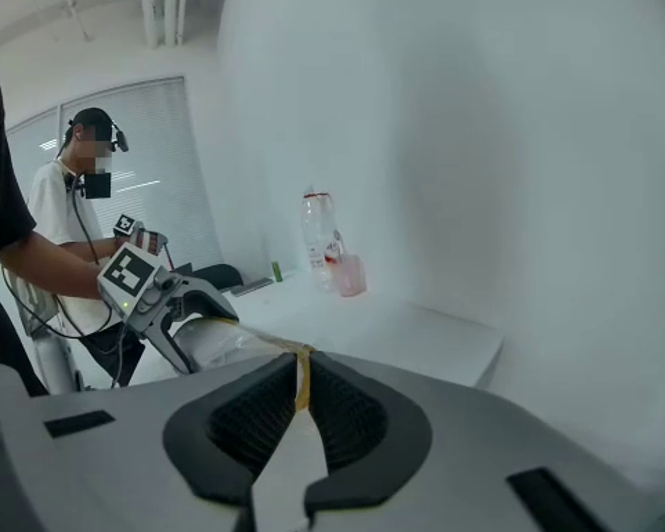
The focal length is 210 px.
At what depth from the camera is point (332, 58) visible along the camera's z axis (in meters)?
0.35

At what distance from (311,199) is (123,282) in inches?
18.77

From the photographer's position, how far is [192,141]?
1181mm

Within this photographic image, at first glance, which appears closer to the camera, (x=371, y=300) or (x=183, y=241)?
(x=371, y=300)

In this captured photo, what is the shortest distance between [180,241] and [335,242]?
1.28 meters

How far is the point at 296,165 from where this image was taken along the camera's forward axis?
645 mm

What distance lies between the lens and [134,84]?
0.81m

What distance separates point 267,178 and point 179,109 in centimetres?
114.9

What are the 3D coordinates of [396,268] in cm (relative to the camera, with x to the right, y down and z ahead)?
(14.0, 0.7, 45.9)

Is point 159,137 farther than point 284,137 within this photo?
Yes

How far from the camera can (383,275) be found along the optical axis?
19.58 inches

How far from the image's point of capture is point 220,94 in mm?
1173

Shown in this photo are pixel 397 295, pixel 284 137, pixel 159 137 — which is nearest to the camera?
pixel 397 295

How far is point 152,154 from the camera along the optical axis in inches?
40.99

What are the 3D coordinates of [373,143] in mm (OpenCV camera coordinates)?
(89, -244, 381)

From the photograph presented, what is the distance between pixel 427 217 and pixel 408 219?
4.2 centimetres

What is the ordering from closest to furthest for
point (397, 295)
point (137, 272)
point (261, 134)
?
point (137, 272) → point (397, 295) → point (261, 134)

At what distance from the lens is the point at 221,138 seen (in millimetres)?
1253

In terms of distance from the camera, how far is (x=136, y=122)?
914 millimetres

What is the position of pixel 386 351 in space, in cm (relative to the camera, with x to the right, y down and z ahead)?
(8.8, 13.7, 32.6)

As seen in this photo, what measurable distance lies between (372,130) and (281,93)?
448 mm

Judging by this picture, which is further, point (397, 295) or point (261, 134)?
point (261, 134)

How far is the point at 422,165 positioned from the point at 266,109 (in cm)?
71.3
